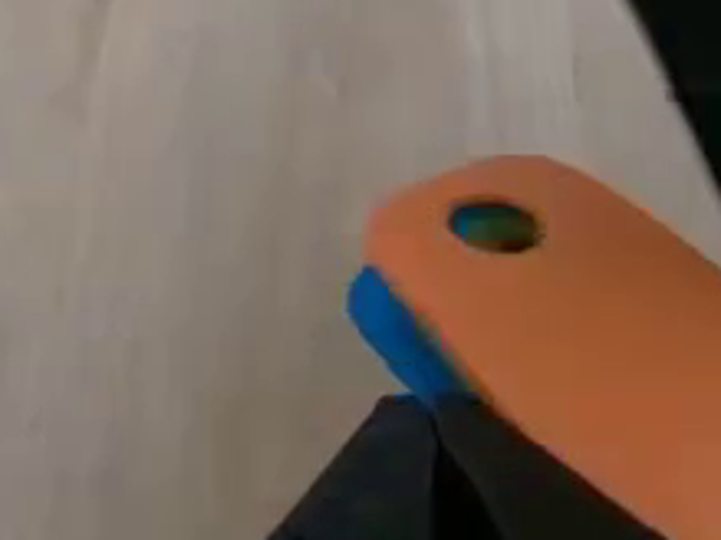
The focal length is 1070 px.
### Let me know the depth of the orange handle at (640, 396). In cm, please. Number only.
10.0

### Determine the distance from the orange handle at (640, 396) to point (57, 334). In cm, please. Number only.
9.5

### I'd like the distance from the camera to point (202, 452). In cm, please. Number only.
15.7

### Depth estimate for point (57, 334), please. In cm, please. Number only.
16.1

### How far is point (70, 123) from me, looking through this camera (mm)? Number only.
183

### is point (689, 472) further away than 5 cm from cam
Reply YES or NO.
YES

